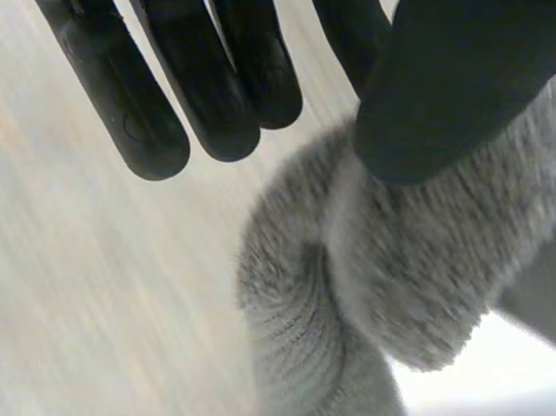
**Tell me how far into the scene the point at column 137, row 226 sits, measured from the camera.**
The depth is 57.1 cm.

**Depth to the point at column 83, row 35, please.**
12.0 cm or so.

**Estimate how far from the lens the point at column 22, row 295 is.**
Roughly 55.3 cm.

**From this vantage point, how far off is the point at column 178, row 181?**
Approximately 57.8 cm.

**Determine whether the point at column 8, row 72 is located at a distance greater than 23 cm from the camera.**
Yep.

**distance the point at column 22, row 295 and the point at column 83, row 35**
Roughly 49.7 cm.

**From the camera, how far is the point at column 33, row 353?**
The point at column 33, row 353 sits about 55.7 cm away.

